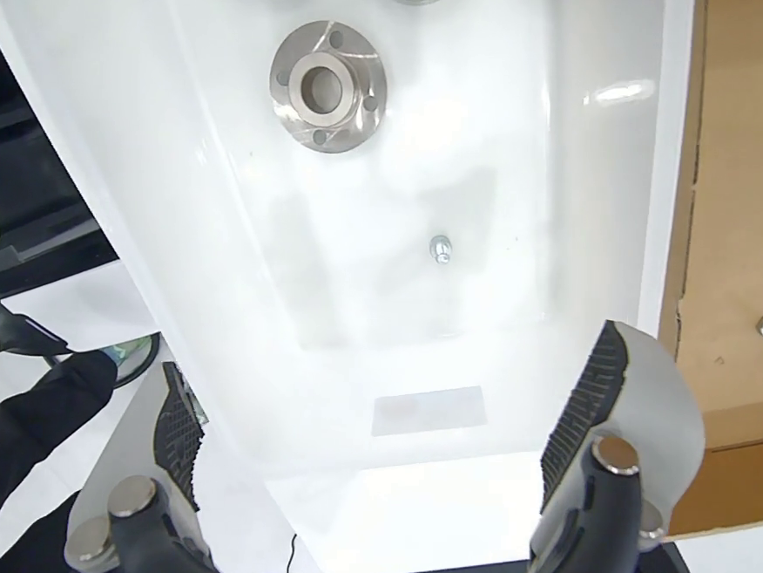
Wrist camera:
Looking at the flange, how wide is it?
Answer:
around 5.5cm
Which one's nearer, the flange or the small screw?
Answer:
the flange
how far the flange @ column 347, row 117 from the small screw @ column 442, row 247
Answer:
around 8.3cm
